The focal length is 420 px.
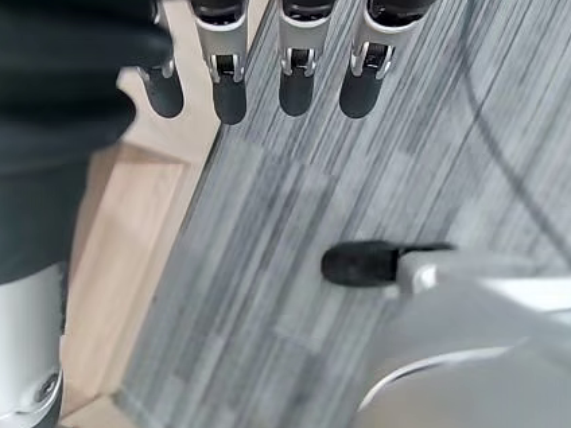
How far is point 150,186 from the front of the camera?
0.622m

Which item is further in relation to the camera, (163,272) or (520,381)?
(163,272)

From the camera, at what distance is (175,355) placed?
2.228 feet

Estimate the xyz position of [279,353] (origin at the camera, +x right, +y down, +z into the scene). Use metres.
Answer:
(-0.010, 0.213, 0.657)

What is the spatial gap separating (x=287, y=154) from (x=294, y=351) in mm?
301

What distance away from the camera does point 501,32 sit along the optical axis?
24.12 inches

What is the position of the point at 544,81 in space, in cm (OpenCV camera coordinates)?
(33.2, -17.4, 60.8)

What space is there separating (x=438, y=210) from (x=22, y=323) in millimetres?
616

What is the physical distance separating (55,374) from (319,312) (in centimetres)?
58.6

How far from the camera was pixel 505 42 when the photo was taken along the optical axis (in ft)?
2.008

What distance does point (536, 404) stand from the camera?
220 millimetres

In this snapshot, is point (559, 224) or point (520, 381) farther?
point (559, 224)

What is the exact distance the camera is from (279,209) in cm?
65.4

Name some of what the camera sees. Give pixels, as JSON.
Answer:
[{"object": "grey carpet", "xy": [371, 199]}]

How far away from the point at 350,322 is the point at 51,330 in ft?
1.977

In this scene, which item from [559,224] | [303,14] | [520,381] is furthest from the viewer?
[559,224]

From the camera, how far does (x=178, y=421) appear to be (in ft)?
2.230

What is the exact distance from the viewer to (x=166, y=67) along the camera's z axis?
0.120m
